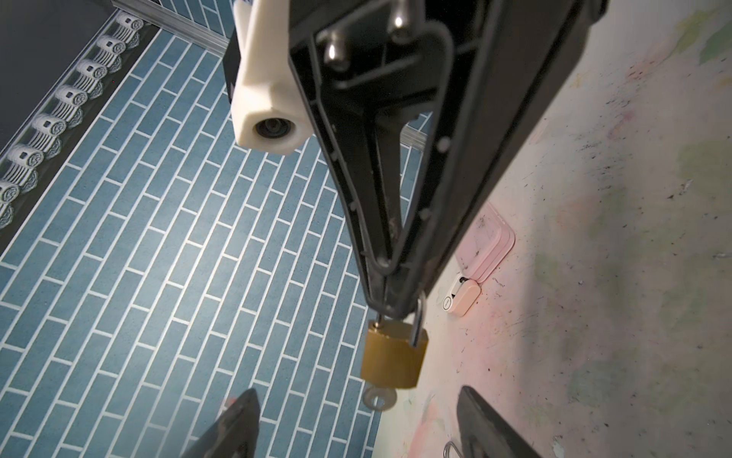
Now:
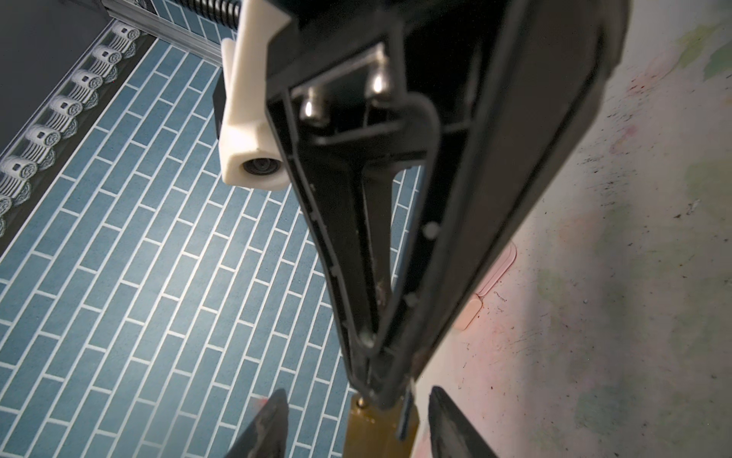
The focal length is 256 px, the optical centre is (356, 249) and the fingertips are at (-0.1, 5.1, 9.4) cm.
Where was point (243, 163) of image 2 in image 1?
[256, 125]
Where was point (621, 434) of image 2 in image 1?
[611, 405]
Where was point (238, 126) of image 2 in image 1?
[253, 86]
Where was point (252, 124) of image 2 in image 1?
[266, 84]
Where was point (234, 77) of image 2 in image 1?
[250, 35]
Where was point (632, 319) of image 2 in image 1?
[625, 297]
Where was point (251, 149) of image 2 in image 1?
[265, 108]
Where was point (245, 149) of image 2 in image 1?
[260, 108]
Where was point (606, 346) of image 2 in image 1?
[599, 324]
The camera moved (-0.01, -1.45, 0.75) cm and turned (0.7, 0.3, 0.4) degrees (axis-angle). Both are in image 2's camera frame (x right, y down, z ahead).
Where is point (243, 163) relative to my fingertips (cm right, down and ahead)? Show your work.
Match in image 1: (256, 125)
Lens distortion: small, but non-square pixels can throw off triangulation
Depth ≈ 11.8 cm
Right of the camera ≈ -5.2 cm
Down from the camera ≈ -3.7 cm
Offset = (right, down, depth) - fingertips = (-5.2, -3.7, 11.8) - (-0.1, 5.1, 9.4) = (-5.1, -8.8, 2.4) cm
Between the fingers? no
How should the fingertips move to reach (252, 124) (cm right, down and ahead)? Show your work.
Match in image 1: (266, 84)
Lens distortion: small, but non-square pixels can throw off triangulation
Depth ≈ 10.3 cm
Right of the camera ≈ -4.2 cm
Down from the camera ≈ -4.7 cm
Offset = (right, down, depth) - fingertips = (-4.2, -4.7, 10.3) - (-0.1, 5.1, 9.4) = (-4.1, -9.8, 0.9) cm
Between the fingers? no
